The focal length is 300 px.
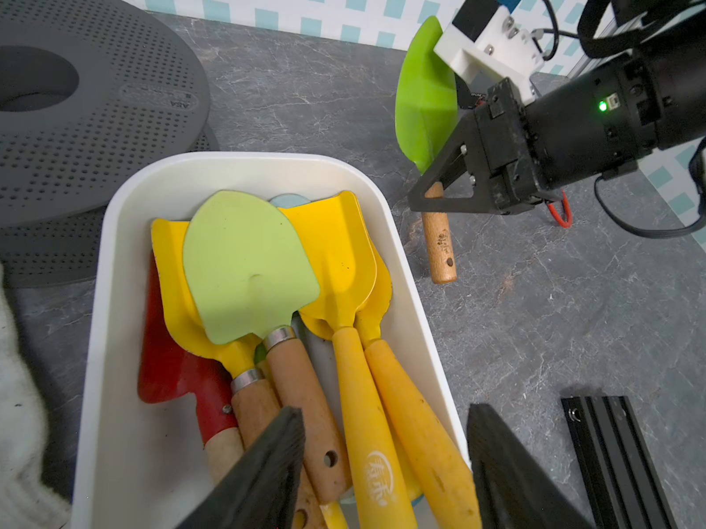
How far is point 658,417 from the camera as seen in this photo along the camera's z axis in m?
0.272

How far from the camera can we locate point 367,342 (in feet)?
0.637

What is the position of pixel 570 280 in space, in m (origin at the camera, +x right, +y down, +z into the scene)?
(0.256, 0.017, 0.324)

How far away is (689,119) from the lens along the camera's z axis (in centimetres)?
12.7

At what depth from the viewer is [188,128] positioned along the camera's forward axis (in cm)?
20.6

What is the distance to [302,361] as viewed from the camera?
18.1 cm

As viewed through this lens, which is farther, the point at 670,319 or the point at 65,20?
the point at 670,319

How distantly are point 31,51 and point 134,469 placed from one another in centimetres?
23.9

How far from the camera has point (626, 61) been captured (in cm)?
13.9

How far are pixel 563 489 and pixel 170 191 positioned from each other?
34.5cm

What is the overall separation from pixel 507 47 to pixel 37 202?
0.288 m

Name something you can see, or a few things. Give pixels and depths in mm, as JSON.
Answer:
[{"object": "bright green shovel", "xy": [426, 105], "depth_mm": 243}, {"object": "storage box", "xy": [247, 161], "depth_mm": 199}, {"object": "pale green blade", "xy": [247, 265], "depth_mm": 201}]

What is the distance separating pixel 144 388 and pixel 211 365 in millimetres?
31

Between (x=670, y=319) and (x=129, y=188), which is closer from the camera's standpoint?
(x=129, y=188)

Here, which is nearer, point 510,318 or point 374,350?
point 374,350

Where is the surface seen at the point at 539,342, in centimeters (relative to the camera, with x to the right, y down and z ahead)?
(18.5, 7.2, 27.6)

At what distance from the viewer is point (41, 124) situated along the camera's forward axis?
0.590 ft

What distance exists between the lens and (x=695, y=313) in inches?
14.04
